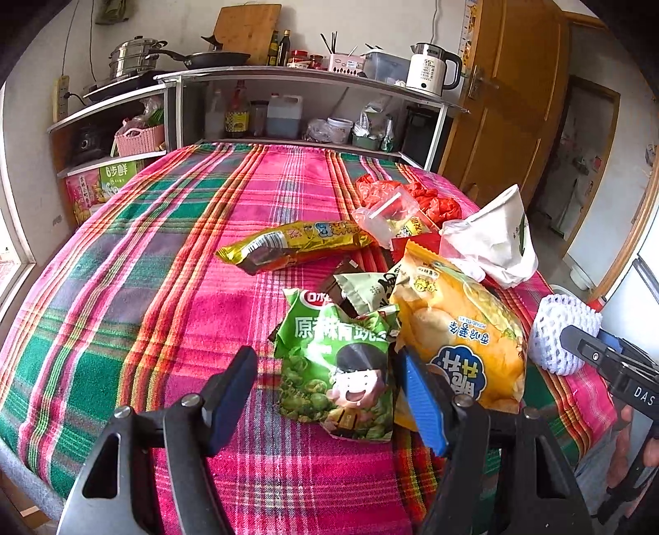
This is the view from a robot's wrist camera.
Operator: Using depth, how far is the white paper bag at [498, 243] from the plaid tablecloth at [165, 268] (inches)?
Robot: 10.3
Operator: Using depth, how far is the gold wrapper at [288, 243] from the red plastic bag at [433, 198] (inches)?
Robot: 6.3
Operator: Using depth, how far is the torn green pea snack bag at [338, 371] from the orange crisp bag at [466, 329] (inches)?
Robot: 3.3
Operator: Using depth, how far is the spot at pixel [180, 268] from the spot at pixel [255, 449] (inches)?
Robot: 5.4
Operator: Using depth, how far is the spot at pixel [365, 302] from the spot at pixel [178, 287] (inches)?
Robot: 5.0
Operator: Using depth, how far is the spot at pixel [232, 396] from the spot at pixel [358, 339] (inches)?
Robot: 2.2
